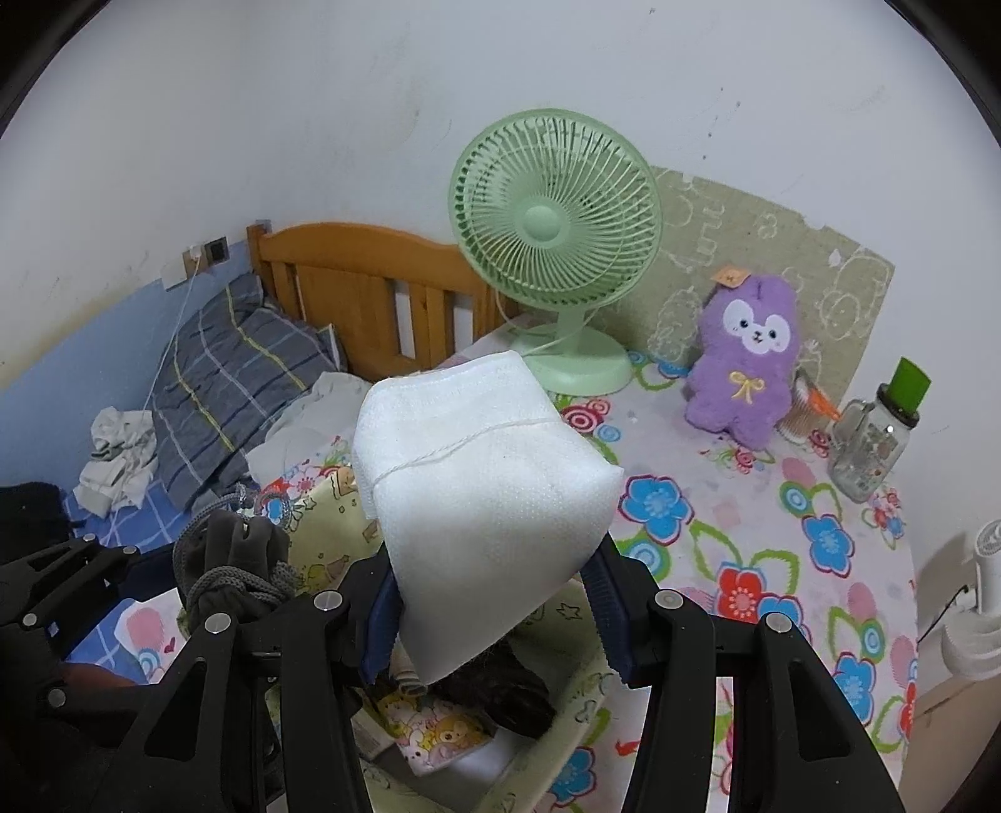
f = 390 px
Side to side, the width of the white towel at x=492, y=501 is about 0.063 m.
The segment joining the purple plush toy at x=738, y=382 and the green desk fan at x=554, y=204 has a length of 0.283 m.
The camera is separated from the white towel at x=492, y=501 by 0.092 m.
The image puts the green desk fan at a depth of 0.300 m.
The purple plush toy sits 0.382 m from the camera.
